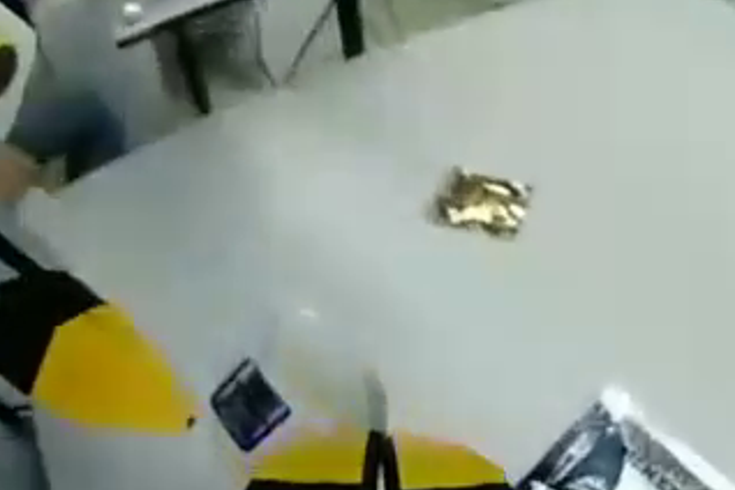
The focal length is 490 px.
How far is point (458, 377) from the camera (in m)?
0.240
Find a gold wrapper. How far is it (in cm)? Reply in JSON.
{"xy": [479, 202], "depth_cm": 34.3}
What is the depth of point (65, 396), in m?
0.105
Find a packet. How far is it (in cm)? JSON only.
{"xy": [643, 488], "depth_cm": 17.6}
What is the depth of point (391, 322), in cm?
27.2
